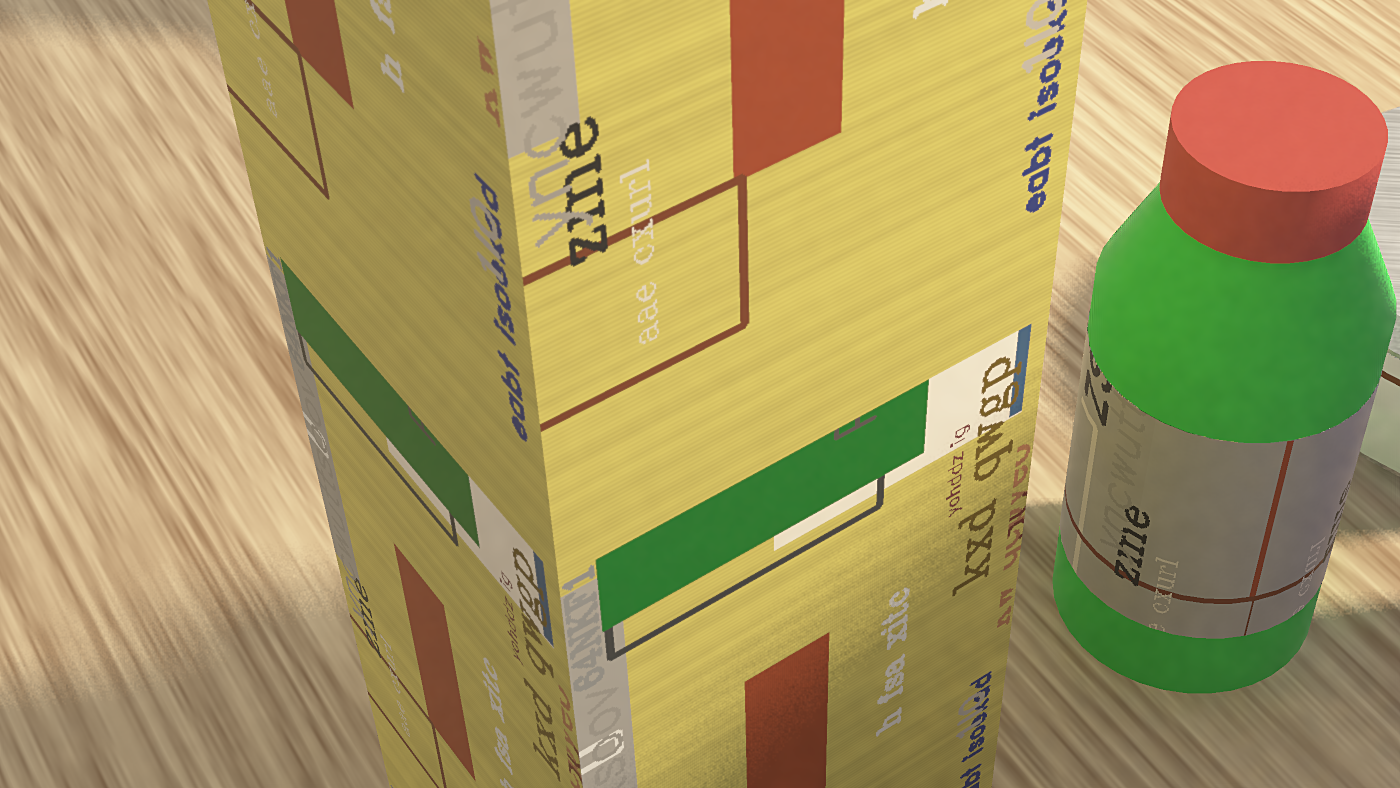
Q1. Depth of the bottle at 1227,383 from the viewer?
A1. approx. 30.3 centimeters

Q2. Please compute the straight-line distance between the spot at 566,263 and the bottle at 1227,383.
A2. approx. 14.6 centimeters

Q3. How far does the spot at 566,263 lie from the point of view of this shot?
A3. approx. 18.7 centimeters

